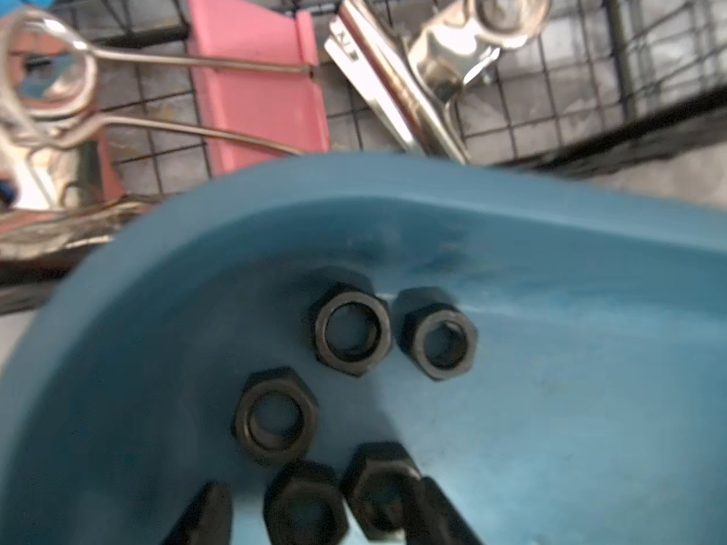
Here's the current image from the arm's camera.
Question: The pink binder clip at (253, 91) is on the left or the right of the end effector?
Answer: Left.

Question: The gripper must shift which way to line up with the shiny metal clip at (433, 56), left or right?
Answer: Right.

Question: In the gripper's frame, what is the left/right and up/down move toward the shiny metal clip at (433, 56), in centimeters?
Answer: Right by 2.9 cm and up by 8.9 cm.

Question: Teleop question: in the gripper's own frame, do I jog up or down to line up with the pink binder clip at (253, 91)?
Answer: Up.

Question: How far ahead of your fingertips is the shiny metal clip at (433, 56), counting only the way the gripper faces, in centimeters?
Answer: 4.8 cm.

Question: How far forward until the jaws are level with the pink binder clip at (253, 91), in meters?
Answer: 0.033 m.

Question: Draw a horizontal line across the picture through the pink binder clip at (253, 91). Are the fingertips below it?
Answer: Yes.

